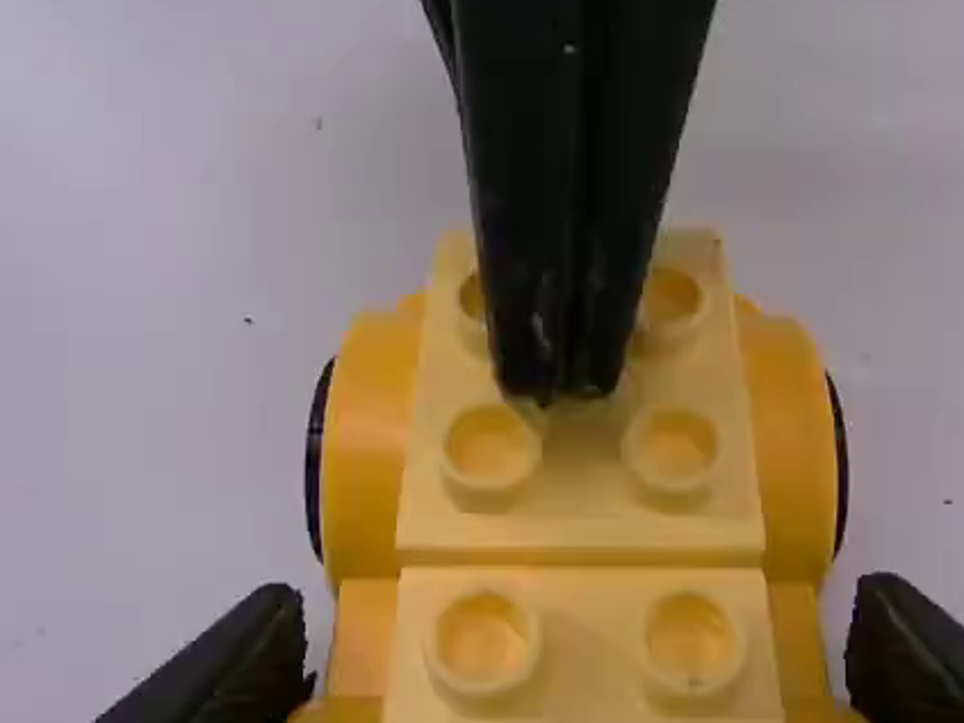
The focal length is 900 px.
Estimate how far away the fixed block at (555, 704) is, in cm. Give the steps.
Physical size ~ 3.0 cm
Edge pixels: (386, 704), (780, 704)
Size in the image = 780 - 386 = 394 px
Depth = focal length * physical size / size in the image = 900 * 3.0 / 394 = 6.9 cm
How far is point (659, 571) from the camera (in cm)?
7.5
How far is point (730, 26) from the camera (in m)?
0.196
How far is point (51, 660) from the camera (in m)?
0.109
